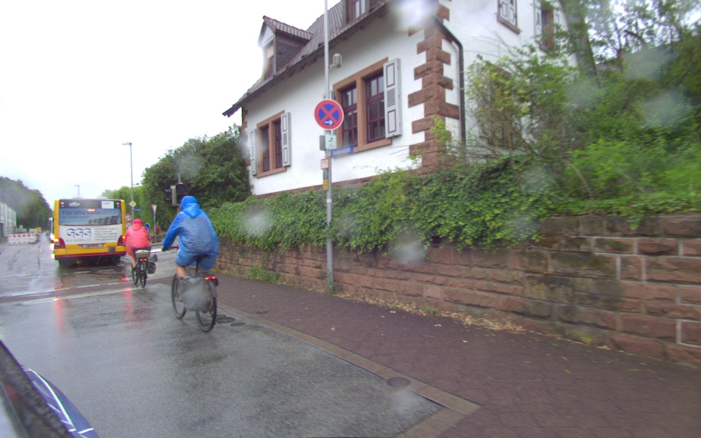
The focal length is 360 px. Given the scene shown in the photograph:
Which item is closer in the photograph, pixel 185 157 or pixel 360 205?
pixel 360 205

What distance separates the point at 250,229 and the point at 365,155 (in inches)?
147

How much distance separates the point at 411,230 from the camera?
565 cm

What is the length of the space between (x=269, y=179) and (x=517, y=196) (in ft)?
34.0

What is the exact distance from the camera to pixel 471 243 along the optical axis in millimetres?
4973

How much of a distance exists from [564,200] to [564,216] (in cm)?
26

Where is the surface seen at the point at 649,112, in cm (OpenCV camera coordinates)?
(558, -187, 667)

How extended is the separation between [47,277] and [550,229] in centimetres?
1809

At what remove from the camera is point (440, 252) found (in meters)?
5.44

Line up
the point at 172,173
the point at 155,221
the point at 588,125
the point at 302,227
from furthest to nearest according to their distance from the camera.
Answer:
the point at 155,221 → the point at 172,173 → the point at 302,227 → the point at 588,125

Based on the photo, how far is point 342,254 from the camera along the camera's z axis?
23.3 feet

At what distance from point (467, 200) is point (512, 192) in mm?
648

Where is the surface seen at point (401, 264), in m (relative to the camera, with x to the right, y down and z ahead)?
(0.92, 0.74, 5.96)

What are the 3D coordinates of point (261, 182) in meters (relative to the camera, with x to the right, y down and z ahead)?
(-3.26, -1.34, 14.22)

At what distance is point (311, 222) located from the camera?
802cm

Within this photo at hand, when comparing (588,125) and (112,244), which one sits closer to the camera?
(588,125)

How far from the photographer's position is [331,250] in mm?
7123

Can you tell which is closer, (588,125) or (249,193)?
(588,125)

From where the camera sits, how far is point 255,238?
9.65m

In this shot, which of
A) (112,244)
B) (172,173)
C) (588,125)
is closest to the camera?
(588,125)

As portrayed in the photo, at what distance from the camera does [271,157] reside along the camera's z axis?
13.6 metres

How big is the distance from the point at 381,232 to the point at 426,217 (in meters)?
0.84

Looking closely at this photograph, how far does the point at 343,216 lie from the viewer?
7.26 m
